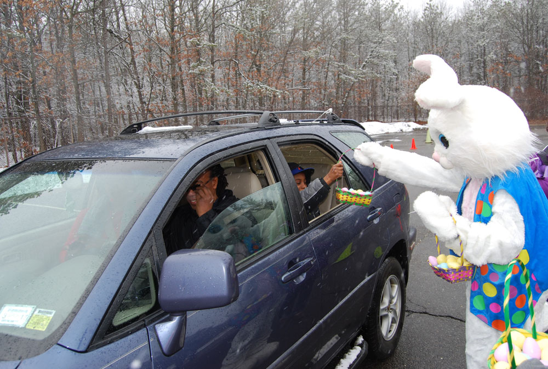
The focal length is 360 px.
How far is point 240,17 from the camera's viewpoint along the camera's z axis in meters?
19.2

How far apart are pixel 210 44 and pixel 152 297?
1447cm

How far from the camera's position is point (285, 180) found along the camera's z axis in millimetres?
2053

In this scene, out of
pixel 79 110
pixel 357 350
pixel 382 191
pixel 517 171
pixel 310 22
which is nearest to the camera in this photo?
pixel 517 171

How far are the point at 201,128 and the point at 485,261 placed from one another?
181 cm

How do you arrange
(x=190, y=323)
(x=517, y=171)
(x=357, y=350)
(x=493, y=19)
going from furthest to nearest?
(x=493, y=19) → (x=357, y=350) → (x=517, y=171) → (x=190, y=323)

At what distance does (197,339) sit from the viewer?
4.31ft

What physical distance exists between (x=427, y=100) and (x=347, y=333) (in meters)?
1.48

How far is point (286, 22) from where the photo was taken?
2270cm

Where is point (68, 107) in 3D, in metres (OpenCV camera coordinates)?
(-9.01, -3.39, 15.73)

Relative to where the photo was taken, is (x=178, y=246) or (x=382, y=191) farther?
(x=382, y=191)

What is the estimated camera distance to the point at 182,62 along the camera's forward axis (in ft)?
51.3

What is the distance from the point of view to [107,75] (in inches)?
598

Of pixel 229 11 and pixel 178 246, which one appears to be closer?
pixel 178 246

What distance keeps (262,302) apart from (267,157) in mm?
831

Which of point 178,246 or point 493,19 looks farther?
point 493,19

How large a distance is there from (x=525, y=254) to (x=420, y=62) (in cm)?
109

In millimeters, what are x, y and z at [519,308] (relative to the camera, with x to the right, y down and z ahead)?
(1177, 597, 1721)

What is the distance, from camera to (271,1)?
1895 cm

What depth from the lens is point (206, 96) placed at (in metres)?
16.2

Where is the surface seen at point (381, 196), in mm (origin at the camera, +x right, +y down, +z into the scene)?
(850, 95, 2828)

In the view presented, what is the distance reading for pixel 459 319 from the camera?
3201 millimetres

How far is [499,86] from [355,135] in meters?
41.0
